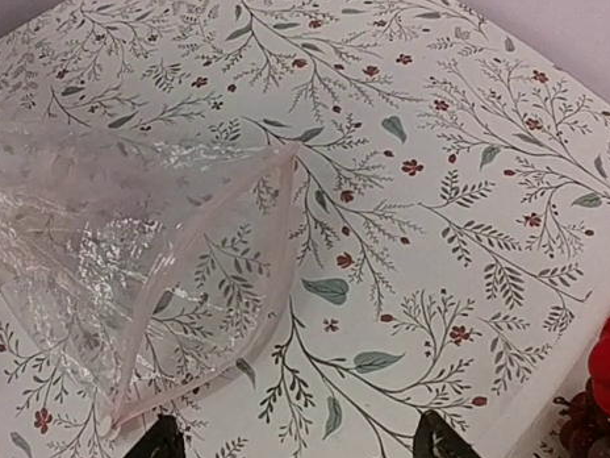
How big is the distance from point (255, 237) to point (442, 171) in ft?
0.523

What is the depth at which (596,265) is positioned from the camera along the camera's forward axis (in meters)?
0.296

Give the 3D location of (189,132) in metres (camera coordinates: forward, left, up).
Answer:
(0.404, 0.108, 0.090)

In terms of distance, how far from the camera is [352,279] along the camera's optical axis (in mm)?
313

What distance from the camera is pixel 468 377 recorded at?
0.882 feet

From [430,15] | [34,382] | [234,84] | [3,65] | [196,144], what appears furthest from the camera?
[3,65]

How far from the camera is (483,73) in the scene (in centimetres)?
41.0

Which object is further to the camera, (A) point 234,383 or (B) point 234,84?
(B) point 234,84

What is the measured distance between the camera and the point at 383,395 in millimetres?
270

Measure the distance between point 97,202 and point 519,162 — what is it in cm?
37.1

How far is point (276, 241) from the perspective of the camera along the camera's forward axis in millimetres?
335

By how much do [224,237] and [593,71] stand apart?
0.414 meters

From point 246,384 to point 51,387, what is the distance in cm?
15.2

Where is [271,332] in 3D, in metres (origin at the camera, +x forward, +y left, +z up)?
(0.299, 0.022, -0.070)

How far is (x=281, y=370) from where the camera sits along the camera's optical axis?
28.5cm

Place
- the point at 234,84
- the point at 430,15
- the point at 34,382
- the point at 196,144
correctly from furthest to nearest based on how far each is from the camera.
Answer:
the point at 430,15, the point at 234,84, the point at 196,144, the point at 34,382

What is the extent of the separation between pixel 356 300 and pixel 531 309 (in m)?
0.126

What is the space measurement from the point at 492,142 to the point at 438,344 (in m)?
0.187

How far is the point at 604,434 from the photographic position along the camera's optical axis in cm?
18.3

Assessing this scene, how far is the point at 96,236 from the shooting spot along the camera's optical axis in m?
0.351

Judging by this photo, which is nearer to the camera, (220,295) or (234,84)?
(220,295)

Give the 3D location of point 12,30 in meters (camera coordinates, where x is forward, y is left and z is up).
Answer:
(0.622, 0.519, 0.346)

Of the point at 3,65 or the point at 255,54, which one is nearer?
the point at 255,54
